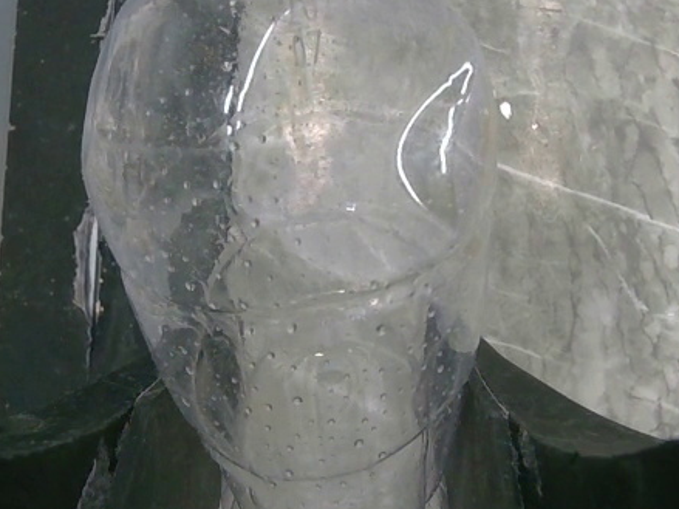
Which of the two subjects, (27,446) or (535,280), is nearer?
(27,446)

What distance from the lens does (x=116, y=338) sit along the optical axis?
11.74 inches

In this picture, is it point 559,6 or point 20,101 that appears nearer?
point 559,6

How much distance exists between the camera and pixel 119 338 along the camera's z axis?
0.977ft

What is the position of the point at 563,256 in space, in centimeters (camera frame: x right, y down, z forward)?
(10.1, 0.1, 27.1)

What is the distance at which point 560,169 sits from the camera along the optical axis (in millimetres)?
274

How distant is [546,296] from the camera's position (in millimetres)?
271

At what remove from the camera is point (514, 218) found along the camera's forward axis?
0.28 metres

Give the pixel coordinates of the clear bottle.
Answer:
(290,279)

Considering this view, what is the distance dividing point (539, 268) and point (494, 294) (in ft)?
0.08

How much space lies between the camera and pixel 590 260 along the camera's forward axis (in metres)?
0.27

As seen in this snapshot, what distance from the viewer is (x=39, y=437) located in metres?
0.07

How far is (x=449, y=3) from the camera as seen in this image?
0.29 metres

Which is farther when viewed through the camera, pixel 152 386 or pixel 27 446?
pixel 152 386

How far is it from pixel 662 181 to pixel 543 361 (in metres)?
0.10

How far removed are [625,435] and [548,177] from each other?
0.21m

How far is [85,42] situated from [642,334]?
305 millimetres

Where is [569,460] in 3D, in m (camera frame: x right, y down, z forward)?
(0.019, 0.017, 0.048)
